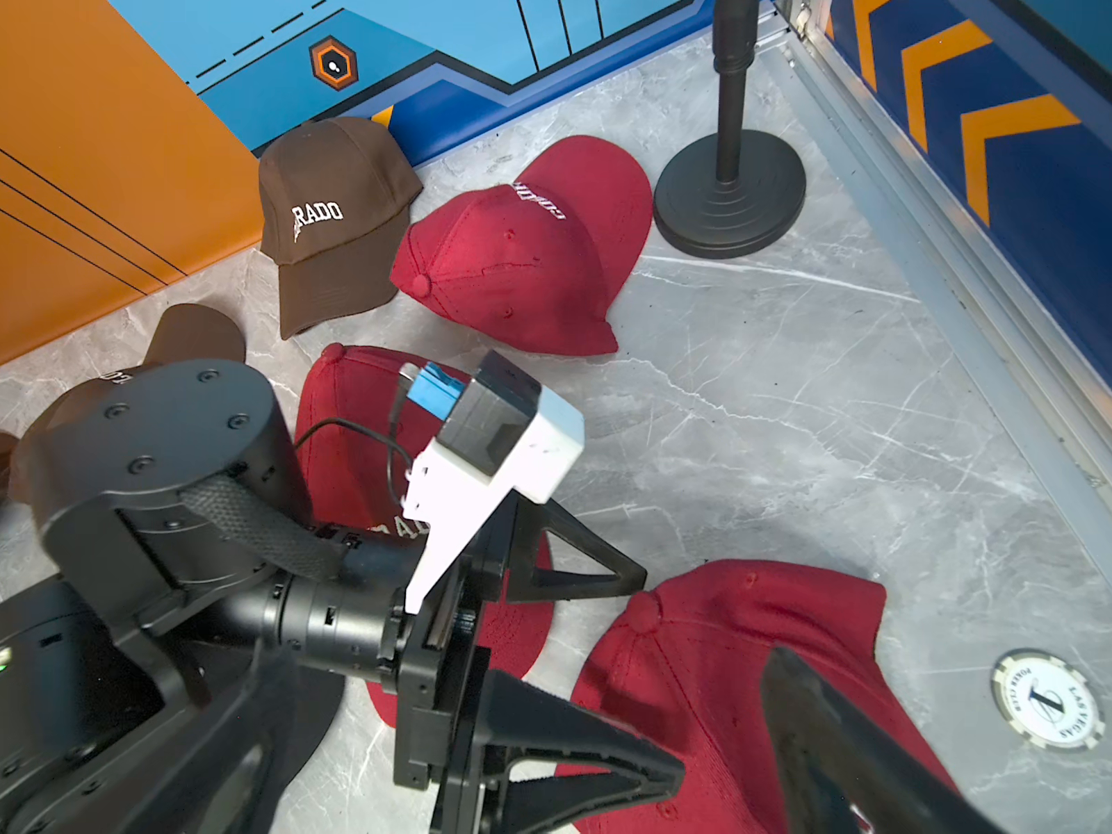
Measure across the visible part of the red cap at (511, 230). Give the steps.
True span ≈ 16.5 cm
Opposite edges: (436, 210), (634, 264)
Span in pixels = √((634 − 436)² + (264 − 210)²) = 205 px
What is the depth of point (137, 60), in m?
0.429
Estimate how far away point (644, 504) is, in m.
0.323
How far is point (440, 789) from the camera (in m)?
0.147
